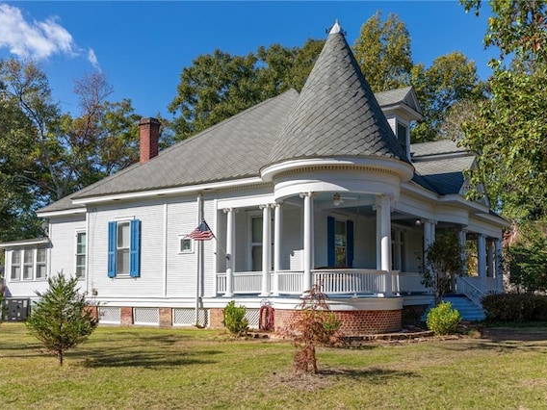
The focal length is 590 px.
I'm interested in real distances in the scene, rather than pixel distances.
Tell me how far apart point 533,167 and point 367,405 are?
8.12 m

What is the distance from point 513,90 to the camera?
13499 mm

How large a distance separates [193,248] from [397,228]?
9016mm

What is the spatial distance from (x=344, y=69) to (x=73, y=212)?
12.7 m

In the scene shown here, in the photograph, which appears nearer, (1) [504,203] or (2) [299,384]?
(2) [299,384]

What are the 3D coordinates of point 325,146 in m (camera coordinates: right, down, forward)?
(1.35, -1.50, 15.25)

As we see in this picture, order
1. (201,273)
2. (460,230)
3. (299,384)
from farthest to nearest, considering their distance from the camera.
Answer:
(460,230), (201,273), (299,384)

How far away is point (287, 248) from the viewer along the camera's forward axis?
61.9 ft

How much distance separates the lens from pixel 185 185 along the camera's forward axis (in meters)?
19.1

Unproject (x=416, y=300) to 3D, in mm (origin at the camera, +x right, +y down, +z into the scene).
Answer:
(4770, 3196, 19782)

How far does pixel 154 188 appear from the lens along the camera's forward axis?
64.8 ft

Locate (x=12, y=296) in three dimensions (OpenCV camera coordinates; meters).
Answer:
(-11.56, 4.07, 26.04)

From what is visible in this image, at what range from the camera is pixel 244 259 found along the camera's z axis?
1927 cm

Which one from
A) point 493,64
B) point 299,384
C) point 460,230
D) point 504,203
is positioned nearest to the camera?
point 299,384

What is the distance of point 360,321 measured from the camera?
1503 centimetres

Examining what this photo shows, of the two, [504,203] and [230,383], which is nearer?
[230,383]

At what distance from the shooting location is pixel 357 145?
50.1 ft

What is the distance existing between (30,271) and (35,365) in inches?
648

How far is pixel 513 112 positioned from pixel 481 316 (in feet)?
35.3

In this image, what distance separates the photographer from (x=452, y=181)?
21925mm

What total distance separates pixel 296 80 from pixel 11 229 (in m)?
21.1

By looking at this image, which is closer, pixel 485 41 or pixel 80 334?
pixel 80 334

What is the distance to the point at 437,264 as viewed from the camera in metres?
18.1
